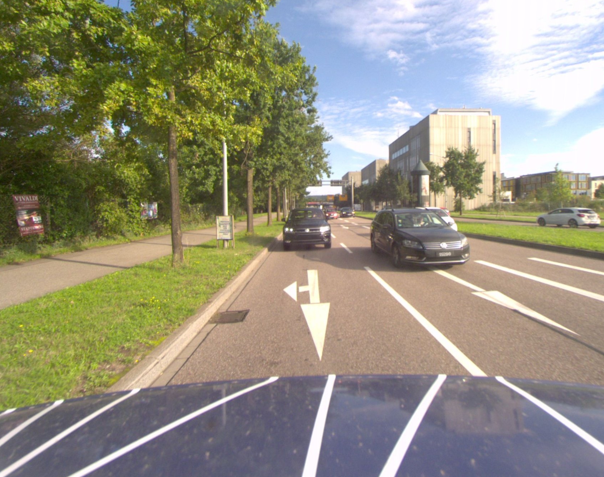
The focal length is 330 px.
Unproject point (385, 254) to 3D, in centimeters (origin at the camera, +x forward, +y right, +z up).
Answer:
(941, 250, -45)

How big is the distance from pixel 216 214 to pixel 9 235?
2062cm

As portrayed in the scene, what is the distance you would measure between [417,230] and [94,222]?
39.9ft

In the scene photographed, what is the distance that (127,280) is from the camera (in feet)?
25.3

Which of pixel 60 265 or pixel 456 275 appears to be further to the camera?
pixel 60 265

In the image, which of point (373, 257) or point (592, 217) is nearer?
point (373, 257)

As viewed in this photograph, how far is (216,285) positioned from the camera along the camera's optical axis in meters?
7.08

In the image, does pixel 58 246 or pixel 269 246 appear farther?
pixel 269 246

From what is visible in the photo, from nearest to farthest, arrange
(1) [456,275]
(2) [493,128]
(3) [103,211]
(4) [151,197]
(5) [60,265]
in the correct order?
1. (1) [456,275]
2. (5) [60,265]
3. (3) [103,211]
4. (4) [151,197]
5. (2) [493,128]

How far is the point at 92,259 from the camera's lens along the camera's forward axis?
10900mm

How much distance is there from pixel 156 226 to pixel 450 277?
15849mm

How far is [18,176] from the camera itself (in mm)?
10898

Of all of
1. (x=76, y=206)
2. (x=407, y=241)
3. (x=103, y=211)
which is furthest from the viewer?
(x=103, y=211)

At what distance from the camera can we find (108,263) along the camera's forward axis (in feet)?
33.7

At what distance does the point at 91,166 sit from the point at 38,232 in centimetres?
339

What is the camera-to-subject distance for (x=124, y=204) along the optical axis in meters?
16.0

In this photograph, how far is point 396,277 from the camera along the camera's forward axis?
25.4 feet

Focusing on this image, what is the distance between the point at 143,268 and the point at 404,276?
22.8ft

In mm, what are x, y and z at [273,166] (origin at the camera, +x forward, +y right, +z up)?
(24343, -1986, 5424)

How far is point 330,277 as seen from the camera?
8134 mm

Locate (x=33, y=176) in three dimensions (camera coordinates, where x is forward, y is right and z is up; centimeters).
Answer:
(1070, -809, 194)

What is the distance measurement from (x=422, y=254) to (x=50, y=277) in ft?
29.7

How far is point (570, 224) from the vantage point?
69.0 ft
